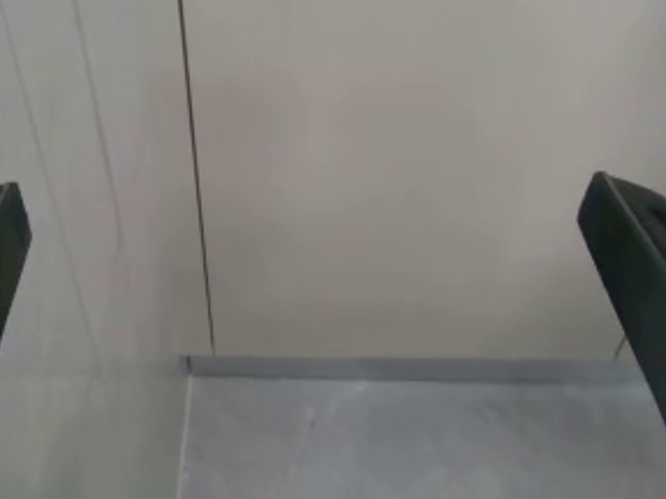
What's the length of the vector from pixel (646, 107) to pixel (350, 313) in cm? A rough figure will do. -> 33 cm.
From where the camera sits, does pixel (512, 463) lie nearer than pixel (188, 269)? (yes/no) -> No.
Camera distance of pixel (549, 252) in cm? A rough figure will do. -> 73 cm.
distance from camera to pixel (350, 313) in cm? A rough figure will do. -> 78 cm.
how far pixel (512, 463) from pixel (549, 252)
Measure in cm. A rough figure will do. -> 27 cm.
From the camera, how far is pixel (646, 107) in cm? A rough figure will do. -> 62 cm.
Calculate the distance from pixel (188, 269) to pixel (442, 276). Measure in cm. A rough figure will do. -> 24 cm.
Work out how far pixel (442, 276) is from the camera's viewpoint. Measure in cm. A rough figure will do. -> 74 cm.
